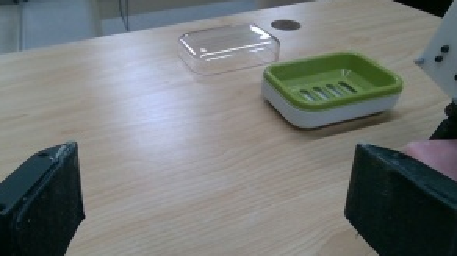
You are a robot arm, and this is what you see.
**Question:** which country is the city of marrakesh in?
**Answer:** morocco

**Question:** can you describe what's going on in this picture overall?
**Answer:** a green and white dish with slots in its base sits near a clear, lid-like piece. two dark gripper fingers poke in from the bottom corners, and there's part of something white and something pink at the right edge.

**Question:** depth from camera for the green dish @ (x=318, y=113)
Don't use digits.
**Answer:** thirty-three centimetres

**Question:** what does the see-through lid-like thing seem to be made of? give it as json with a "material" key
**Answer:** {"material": "clear plastic"}

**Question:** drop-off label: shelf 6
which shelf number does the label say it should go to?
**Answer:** shelf 6

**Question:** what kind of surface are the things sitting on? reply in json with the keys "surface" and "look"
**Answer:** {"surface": "table", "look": "light wood grain"}

